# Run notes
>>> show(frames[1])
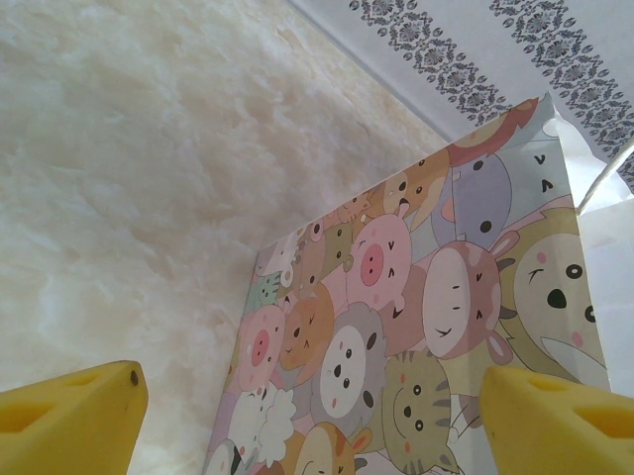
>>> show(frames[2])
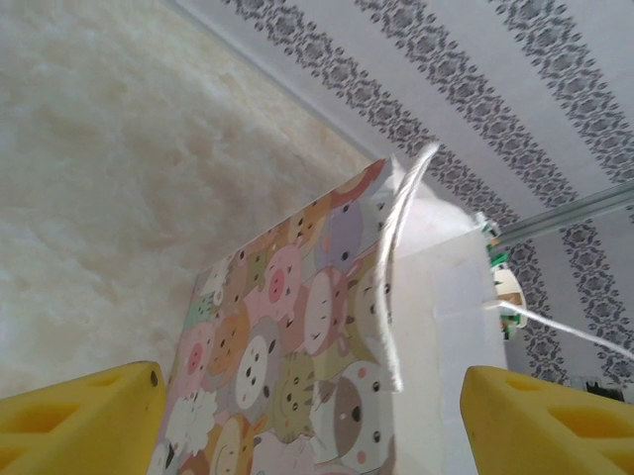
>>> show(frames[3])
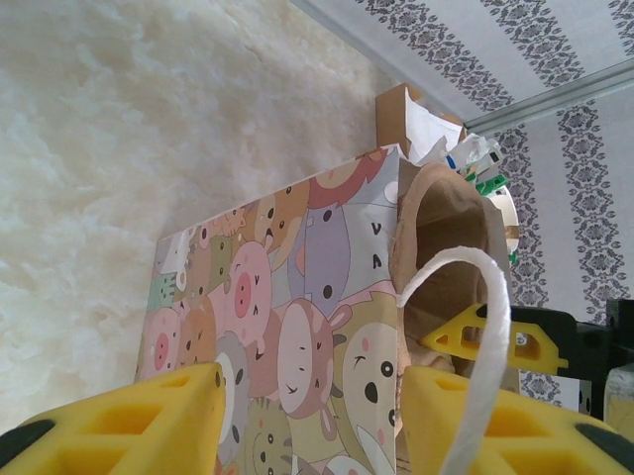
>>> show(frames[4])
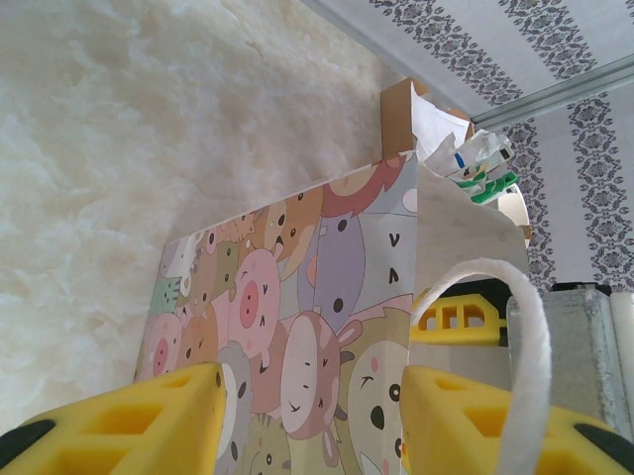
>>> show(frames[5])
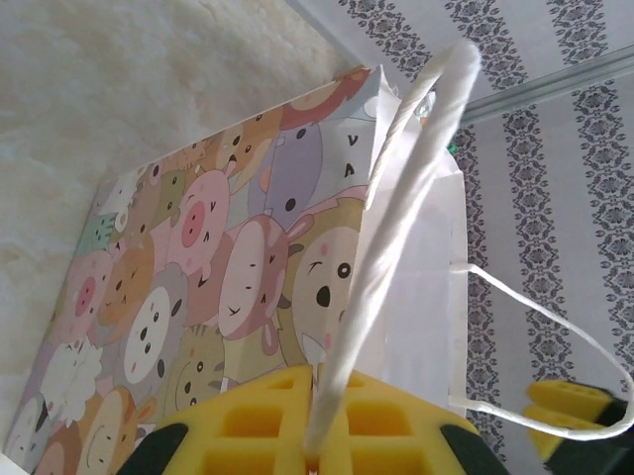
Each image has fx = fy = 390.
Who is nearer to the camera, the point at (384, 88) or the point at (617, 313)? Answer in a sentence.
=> It's the point at (384, 88).
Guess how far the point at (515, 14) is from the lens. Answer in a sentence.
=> The depth is 65.7 centimetres.
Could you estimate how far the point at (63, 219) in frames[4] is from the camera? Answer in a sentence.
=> The point at (63, 219) in frames[4] sits about 30.6 centimetres away.
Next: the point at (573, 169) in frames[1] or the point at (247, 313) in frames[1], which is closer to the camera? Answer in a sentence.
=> The point at (573, 169) in frames[1] sits closer.
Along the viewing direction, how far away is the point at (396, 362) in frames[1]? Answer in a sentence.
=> It's roughly 19.0 centimetres from the lens.
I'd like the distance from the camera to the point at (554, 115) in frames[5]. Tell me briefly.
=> Around 80.4 centimetres.
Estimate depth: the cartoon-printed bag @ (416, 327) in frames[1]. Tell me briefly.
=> Approximately 18.7 centimetres.
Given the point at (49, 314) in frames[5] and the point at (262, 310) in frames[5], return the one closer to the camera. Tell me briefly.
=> The point at (262, 310) in frames[5].
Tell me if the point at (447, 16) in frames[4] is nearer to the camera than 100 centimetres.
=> Yes.
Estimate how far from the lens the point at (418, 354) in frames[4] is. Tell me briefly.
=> About 22.3 centimetres from the camera.
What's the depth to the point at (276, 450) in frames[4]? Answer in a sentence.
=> I'd say 16.5 centimetres.
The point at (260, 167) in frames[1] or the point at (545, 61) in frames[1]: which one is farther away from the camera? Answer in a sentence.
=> The farther one is the point at (545, 61) in frames[1].
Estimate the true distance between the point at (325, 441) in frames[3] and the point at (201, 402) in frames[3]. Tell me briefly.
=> Just about 8.9 centimetres.
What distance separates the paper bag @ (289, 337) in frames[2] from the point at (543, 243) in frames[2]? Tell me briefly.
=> roughly 90.3 centimetres
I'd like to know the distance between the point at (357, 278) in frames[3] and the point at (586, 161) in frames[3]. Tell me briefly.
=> Approximately 84.1 centimetres.
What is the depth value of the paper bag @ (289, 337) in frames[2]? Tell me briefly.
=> Close to 25.3 centimetres.
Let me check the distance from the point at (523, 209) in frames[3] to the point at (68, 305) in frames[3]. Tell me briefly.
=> Around 86.5 centimetres, point to point.
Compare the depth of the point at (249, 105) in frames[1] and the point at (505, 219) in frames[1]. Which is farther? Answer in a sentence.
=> The point at (249, 105) in frames[1] is farther.
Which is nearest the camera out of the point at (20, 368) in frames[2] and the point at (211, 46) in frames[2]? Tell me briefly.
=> The point at (20, 368) in frames[2].
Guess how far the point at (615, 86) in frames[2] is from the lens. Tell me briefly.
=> Roughly 64.4 centimetres from the viewpoint.
